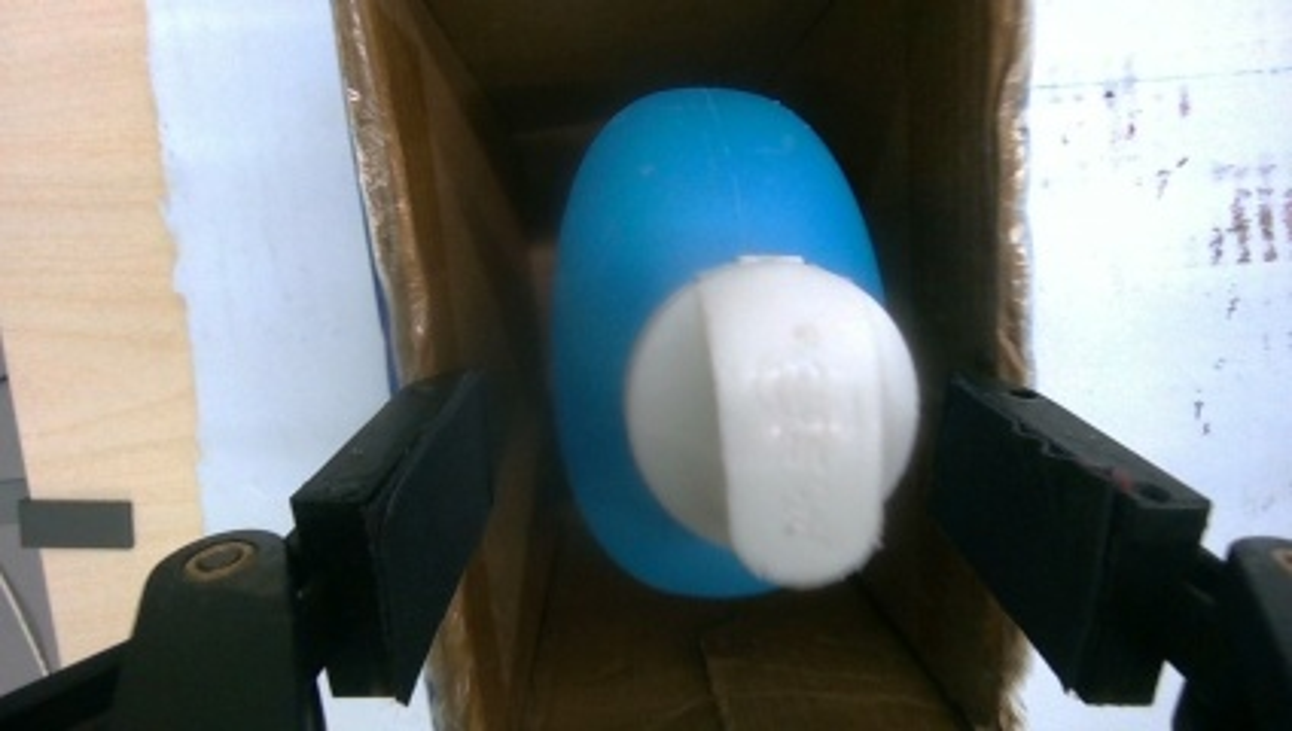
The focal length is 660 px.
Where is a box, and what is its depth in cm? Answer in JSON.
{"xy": [486, 83], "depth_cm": 18.2}
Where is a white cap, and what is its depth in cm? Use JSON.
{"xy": [772, 394], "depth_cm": 6.6}
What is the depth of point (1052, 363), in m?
0.275
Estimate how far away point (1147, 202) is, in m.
0.270
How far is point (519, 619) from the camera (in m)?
0.149
